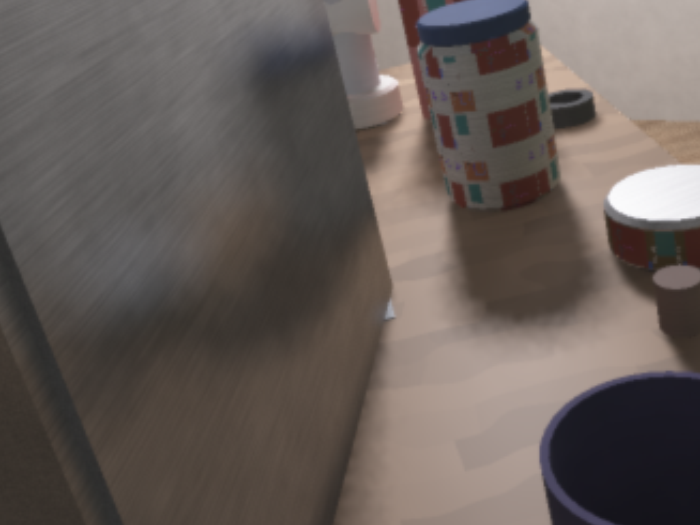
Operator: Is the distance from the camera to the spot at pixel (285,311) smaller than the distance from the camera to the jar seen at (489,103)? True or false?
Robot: True.
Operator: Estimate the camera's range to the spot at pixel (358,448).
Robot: ~44.9 cm.
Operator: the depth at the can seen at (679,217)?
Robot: ~50.5 cm.
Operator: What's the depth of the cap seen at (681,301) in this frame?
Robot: ~45.4 cm.
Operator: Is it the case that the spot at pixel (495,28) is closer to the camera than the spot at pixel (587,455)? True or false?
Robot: False.
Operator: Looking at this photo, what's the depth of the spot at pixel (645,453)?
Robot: ~32.5 cm.
